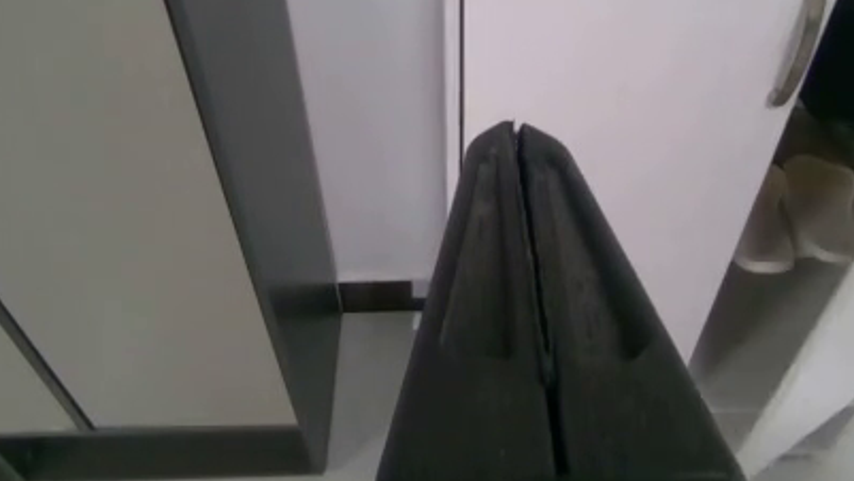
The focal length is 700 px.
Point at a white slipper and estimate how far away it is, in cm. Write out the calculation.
Pixel: (825, 181)
Opposite edges: (786, 209), (852, 209)
Apparent size = 852 - 786 = 66 px
Physical size ≈ 6.9 cm
Depth = focal length * physical size / apparent size = 700 * 6.9 / 66 = 73.2 cm
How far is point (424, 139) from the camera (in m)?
0.894
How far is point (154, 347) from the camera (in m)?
0.711
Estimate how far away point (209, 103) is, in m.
0.513
